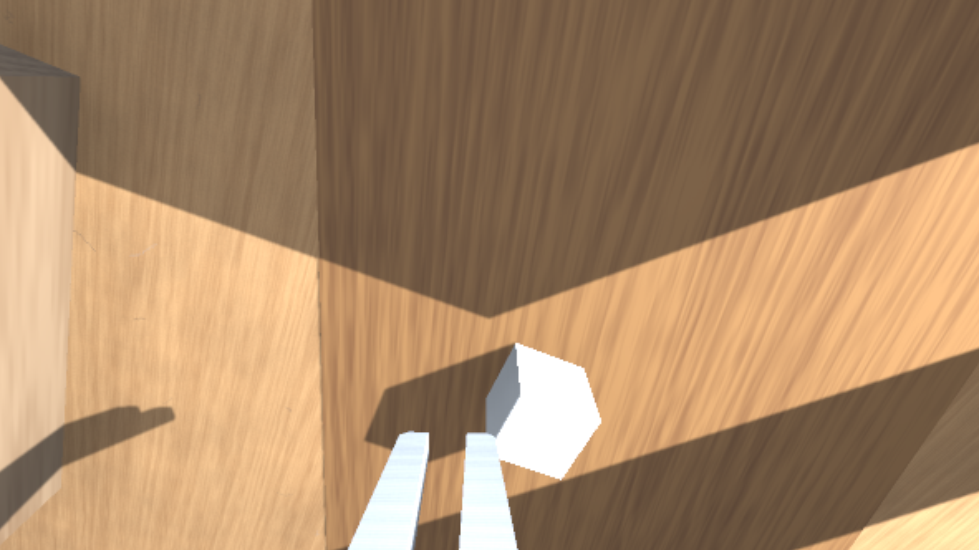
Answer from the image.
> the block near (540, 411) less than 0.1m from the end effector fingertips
Yes
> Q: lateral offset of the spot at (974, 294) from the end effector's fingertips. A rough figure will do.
0.20m right
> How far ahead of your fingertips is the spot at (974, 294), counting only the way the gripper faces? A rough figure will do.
0.07m
